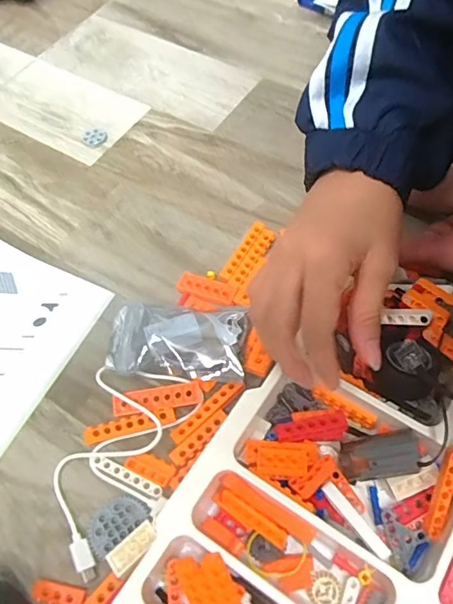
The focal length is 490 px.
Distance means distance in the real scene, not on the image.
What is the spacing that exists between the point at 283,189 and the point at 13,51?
0.379m

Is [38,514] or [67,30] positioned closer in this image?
[38,514]

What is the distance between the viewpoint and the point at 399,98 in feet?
0.922

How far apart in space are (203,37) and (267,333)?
0.443m

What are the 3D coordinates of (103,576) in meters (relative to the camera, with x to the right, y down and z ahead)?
(-0.077, 0.172, 0.303)

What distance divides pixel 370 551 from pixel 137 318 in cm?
23.3

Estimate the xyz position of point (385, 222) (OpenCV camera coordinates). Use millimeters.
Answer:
(92, -45, 277)

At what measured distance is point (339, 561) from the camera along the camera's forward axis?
0.295 metres

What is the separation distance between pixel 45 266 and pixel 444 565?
36.8 cm

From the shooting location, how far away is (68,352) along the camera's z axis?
388 millimetres

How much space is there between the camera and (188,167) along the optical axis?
0.479 metres

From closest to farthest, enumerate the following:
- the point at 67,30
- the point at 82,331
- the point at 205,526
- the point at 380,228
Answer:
the point at 380,228
the point at 205,526
the point at 82,331
the point at 67,30

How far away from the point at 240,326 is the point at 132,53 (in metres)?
0.388

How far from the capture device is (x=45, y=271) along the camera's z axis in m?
0.424

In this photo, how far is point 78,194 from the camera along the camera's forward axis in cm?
47.3

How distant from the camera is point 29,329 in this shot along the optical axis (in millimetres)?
398

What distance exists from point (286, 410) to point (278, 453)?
0.035 metres

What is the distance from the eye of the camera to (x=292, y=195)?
0.446m

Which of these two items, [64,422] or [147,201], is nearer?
[64,422]

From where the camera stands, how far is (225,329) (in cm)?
36.9

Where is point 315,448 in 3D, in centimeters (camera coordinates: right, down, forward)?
(6.0, 9.8, 32.1)

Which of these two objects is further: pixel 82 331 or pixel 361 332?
pixel 82 331

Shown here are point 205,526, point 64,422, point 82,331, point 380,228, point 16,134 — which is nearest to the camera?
point 380,228
